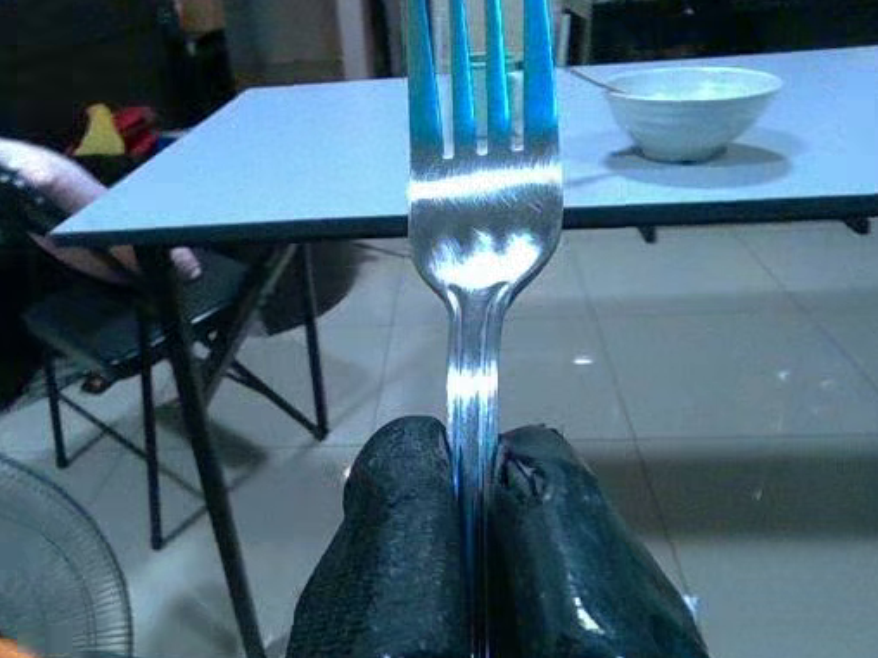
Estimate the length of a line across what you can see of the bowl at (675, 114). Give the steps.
Real span: about 12.1 cm
Edge pixels: (614, 114), (759, 114)
Apparent span = 759 - 614 = 145 px
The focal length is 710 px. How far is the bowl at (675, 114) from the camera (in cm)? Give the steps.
Depth = focal length * real span / apparent span = 710 * 12.1 / 145 = 59.2 cm
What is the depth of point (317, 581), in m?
0.08
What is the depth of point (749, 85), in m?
0.67
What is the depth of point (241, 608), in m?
0.91
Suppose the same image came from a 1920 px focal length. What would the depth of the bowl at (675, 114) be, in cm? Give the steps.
Depth = focal length * real span / apparent span = 1920 * 12.1 / 145 = 160.2 cm
